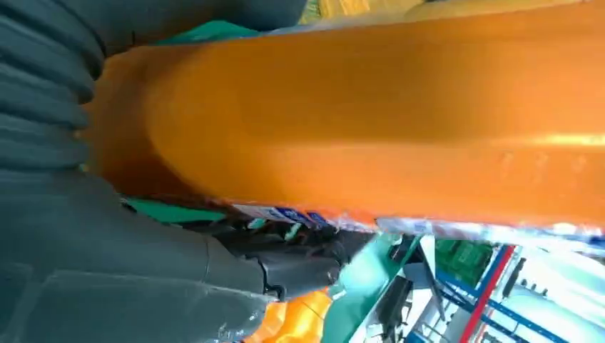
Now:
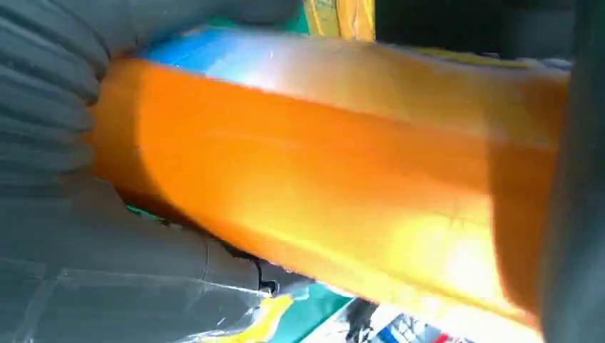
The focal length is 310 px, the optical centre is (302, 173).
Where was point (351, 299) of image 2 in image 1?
[378, 298]
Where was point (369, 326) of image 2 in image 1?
[402, 322]
